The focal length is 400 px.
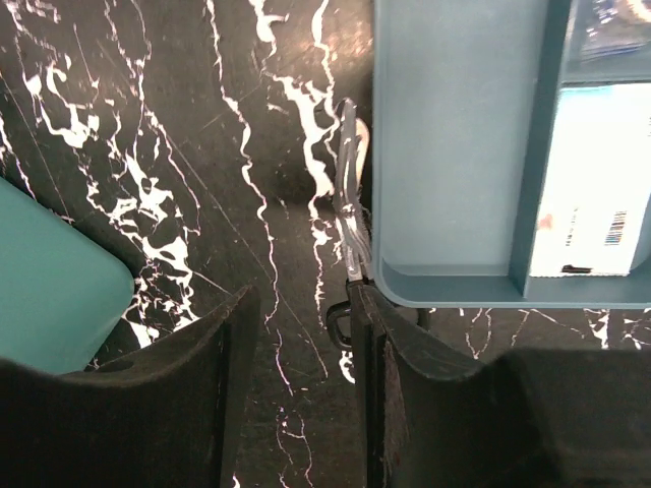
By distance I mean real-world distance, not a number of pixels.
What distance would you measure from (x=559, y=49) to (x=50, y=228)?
27.3 centimetres

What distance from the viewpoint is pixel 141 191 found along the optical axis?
0.225 m

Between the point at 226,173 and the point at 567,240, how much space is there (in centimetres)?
18.6

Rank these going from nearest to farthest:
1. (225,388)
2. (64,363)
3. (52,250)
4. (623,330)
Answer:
(225,388) < (64,363) < (52,250) < (623,330)

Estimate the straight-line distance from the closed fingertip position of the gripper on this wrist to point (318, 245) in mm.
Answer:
82

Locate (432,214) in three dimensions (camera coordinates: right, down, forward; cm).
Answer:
(5.7, -1.8, 21.6)

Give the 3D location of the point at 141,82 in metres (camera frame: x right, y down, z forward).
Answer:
(-0.094, -0.084, 0.202)

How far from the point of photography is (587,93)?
0.609 ft

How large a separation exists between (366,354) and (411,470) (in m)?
0.037

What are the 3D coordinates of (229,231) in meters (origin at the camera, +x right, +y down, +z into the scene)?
(-0.056, -0.009, 0.230)

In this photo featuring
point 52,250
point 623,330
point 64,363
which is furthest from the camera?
point 623,330

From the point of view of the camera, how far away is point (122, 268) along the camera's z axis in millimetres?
236

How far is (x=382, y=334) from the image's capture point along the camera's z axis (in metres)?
0.093

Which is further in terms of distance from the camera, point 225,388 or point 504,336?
point 504,336

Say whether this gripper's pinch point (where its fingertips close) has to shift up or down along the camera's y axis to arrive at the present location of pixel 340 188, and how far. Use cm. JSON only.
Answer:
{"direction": "up", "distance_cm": 4.8}

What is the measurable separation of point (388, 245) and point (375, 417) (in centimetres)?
14.2

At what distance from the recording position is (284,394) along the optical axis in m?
0.274

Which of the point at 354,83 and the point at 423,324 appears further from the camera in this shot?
the point at 423,324

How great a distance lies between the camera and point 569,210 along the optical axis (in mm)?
205

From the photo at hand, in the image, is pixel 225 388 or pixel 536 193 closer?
pixel 225 388

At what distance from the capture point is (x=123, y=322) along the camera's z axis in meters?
0.261

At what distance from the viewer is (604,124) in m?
0.190

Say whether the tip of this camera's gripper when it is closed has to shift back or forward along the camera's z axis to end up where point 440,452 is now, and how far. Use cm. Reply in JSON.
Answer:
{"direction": "back", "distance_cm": 9.4}

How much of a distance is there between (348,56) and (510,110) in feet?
0.271

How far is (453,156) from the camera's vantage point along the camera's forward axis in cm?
20.3

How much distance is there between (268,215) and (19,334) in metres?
0.126

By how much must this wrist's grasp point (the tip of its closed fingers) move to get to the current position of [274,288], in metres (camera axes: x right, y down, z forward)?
(-0.023, 0.008, 0.093)
